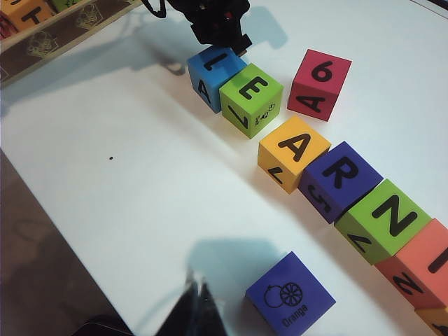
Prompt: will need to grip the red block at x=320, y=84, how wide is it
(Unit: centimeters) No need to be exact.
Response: 5 centimetres

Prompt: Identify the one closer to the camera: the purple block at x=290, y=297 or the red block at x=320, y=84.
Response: the purple block

